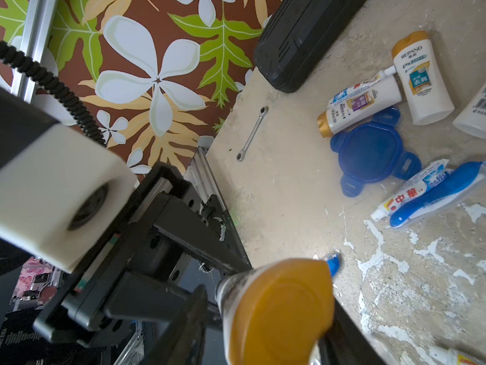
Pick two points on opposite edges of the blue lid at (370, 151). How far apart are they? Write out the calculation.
Real size ≈ 8.5 cm
Edges: (359, 125), (382, 179)
Size in the image = √((382 − 359)² + (179 − 125)²) = 59 px
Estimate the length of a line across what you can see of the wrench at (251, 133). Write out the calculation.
Real size ≈ 14.2 cm
Edges: (238, 161), (266, 106)
Size in the image = √((266 − 238)² + (161 − 106)²) = 62 px
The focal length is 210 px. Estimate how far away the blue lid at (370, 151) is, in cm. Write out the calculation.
Distance from the camera = focal length × real size ÷ size in the image = 210 × 8.5 ÷ 59 = 30.3 cm
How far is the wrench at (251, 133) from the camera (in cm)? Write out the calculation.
Distance from the camera = focal length × real size ÷ size in the image = 210 × 14.2 ÷ 62 = 48.1 cm
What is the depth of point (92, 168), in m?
0.066
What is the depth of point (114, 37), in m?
0.462
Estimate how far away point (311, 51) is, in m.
0.391
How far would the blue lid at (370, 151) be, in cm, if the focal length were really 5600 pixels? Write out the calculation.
Distance from the camera = focal length × real size ÷ size in the image = 5600 × 8.5 ÷ 59 = 806.8 cm
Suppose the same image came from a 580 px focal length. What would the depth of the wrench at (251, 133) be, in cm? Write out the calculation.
Distance from the camera = focal length × real size ÷ size in the image = 580 × 14.2 ÷ 62 = 132.8 cm
